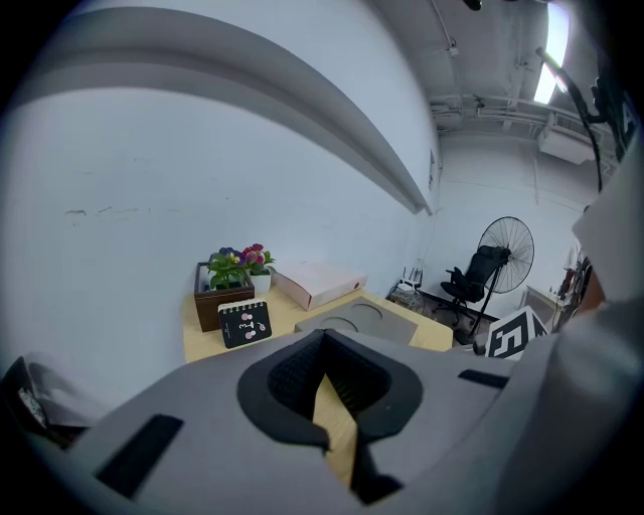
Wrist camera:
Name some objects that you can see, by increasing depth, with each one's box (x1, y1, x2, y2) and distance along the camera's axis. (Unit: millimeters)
brown wooden box: [194, 263, 255, 332]; 253 mm
black spiral notebook: [218, 299, 272, 348]; 275 mm
potted flower: [194, 247, 255, 332]; 313 mm
gray flat panel: [295, 297, 418, 345]; 352 mm
potted flower: [243, 243, 275, 294]; 421 mm
pink box: [271, 262, 367, 311]; 445 mm

